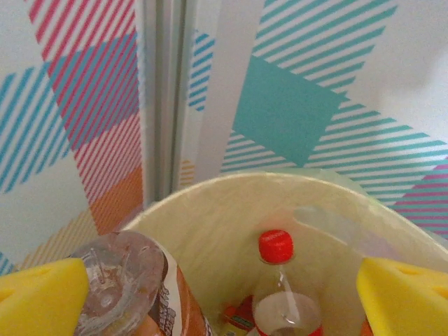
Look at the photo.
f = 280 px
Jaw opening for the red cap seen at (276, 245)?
around 29 mm
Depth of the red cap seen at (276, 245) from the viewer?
around 233 mm
